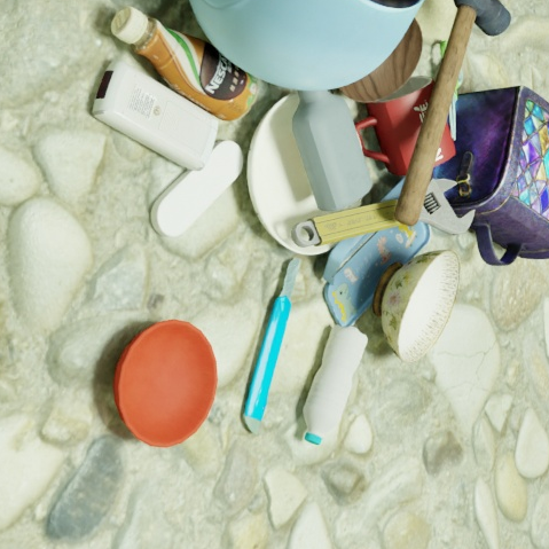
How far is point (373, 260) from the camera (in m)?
1.252
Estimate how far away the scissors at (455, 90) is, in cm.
135.4
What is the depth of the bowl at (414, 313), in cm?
127.0
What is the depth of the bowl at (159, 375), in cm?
102.4
